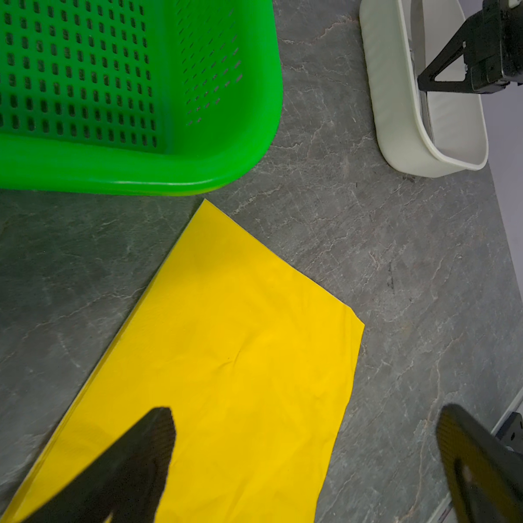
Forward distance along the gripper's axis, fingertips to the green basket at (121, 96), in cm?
Approximately 16.4 cm.
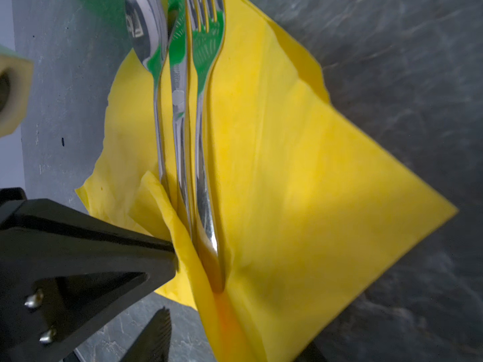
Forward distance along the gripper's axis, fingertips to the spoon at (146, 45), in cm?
Approximately 9.7 cm.
